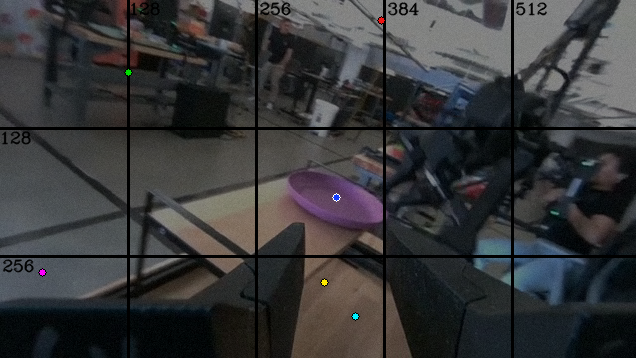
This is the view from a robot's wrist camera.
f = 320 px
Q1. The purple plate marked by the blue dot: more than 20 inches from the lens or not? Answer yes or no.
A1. Yes.

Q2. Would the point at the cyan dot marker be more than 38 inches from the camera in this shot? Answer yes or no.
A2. No.

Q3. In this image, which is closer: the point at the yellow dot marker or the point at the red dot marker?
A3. That would be the point at the yellow dot marker.

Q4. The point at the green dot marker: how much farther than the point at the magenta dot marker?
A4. Estimated 76.3 inches.

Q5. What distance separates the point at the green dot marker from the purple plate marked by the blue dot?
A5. Approximately 142.6 inches.

